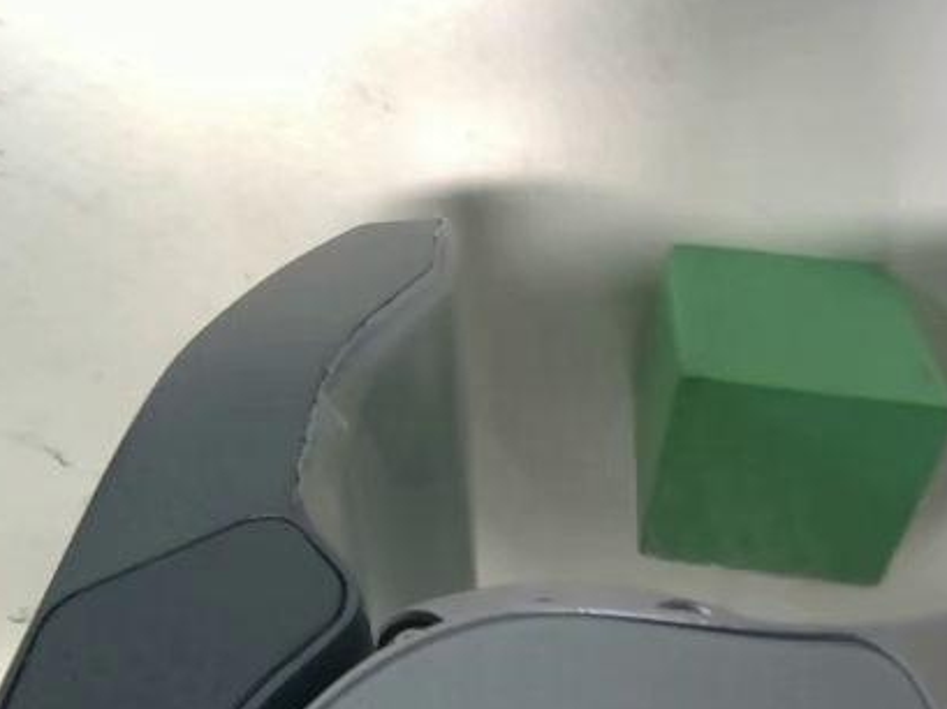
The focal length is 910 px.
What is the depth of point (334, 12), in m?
0.148
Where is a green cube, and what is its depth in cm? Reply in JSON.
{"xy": [793, 397], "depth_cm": 12.6}
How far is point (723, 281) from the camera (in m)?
0.149
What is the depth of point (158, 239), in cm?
17.9
